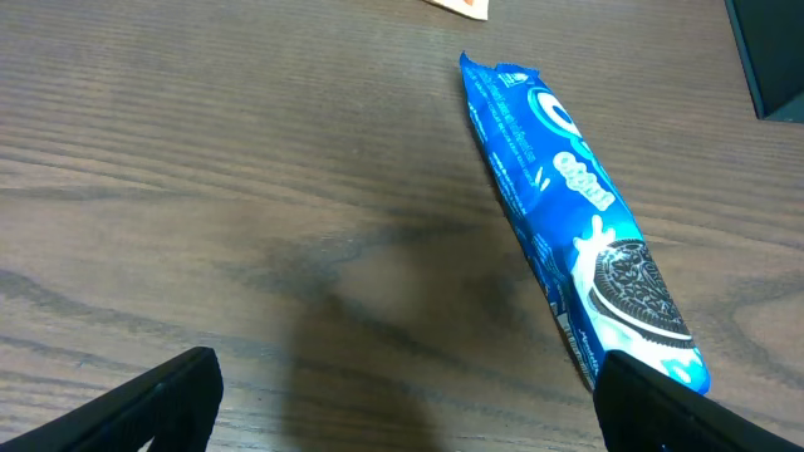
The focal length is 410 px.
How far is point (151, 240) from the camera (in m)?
0.20
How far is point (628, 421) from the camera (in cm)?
8.0
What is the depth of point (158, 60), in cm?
23.9
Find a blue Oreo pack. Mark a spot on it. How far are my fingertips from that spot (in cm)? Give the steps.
Where the fingertips would meet: pixel (401, 371), depth ≈ 9.5 cm
Blue Oreo pack: pixel (582, 240), depth ≈ 16.7 cm
Forward = object depth − fingertip depth = 16.7 − 9.5 = 7.2 cm
Right of the fingertips ≈ 7.4 cm
Down from the fingertips ≈ -2.8 cm
Distance = √(forward² + right² + down²) = √(7.2² + 7.4² + (-2.8)²) = 10.7 cm
